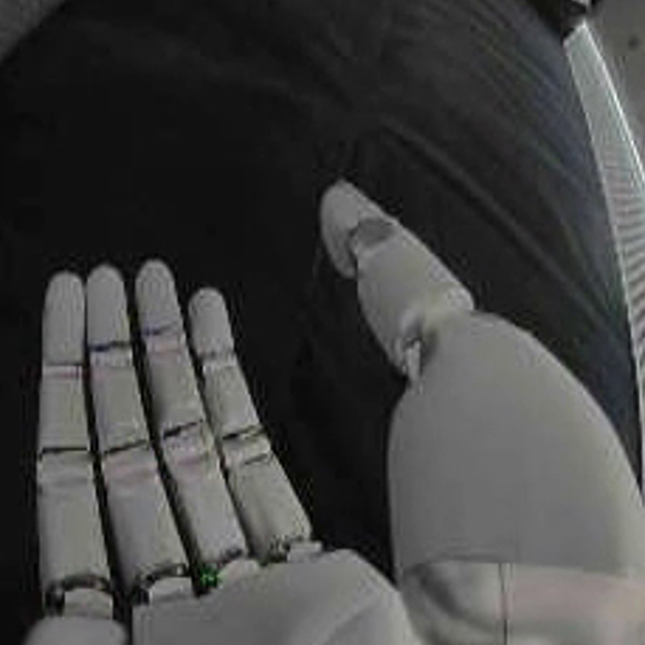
How do the point at (474, 57) and the point at (283, 7) compare, which is closer to the camera? the point at (283, 7)
Which of the point at (592, 232) and the point at (485, 226) is at the greater distance from the camera? the point at (592, 232)
What is the true 3D distance from the point at (412, 105) to the point at (485, 226) (cm)? No need to be exact. Write numbers in words. thirty-five centimetres
